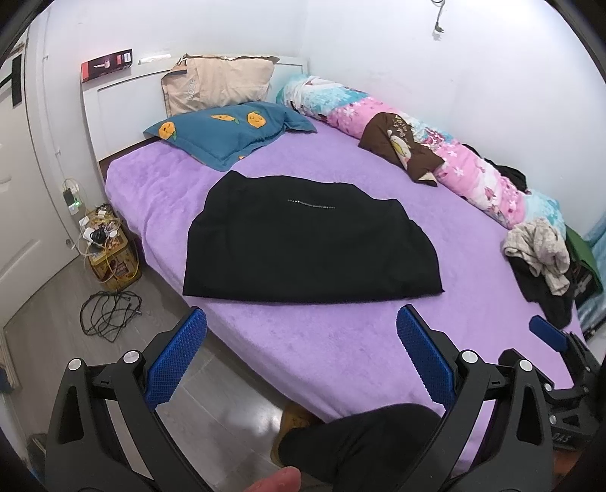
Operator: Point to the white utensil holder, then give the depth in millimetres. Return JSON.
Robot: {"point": null, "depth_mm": null}
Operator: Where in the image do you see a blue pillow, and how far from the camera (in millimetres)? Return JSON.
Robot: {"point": [231, 132], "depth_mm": 774}
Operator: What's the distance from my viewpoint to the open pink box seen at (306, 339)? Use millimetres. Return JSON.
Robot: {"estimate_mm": null}
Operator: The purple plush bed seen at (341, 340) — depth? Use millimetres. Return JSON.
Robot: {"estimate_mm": 397}
